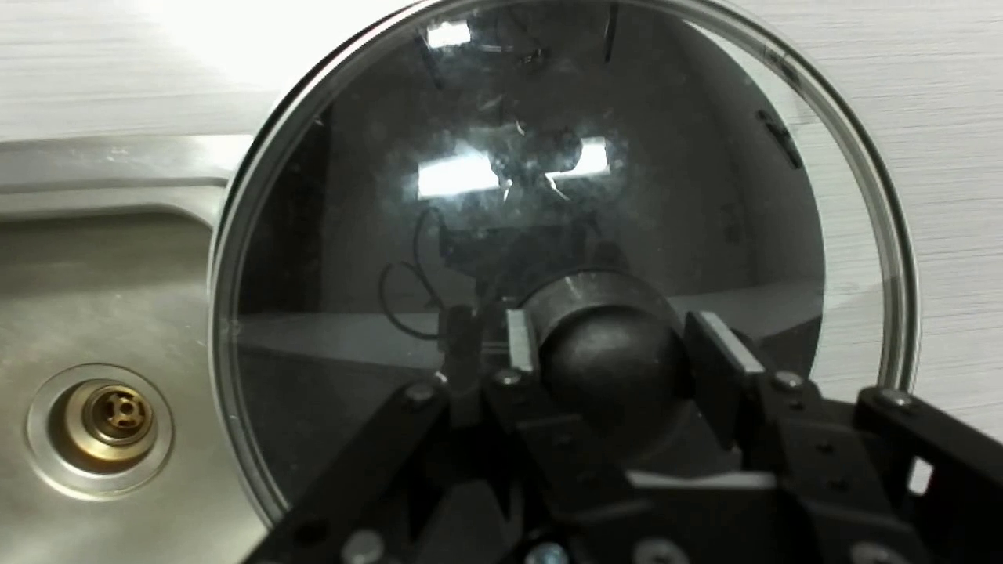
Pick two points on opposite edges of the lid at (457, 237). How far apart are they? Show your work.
Physical size: about 23.5 cm
Opposite edges: (213, 289), (872, 150)
Size in the image = sqrt((872 - 213)^2 + (289 - 150)^2) = 673 px
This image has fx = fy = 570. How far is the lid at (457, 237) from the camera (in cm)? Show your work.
Distance from the camera = focal length * physical size / size in the image = 570 * 23.5 / 673 = 19.9 cm
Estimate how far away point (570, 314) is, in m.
0.158
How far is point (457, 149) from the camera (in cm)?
19.7
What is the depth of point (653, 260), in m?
0.204
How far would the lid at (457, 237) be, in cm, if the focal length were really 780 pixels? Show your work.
Distance from the camera = focal length * physical size / size in the image = 780 * 23.5 / 673 = 27.2 cm
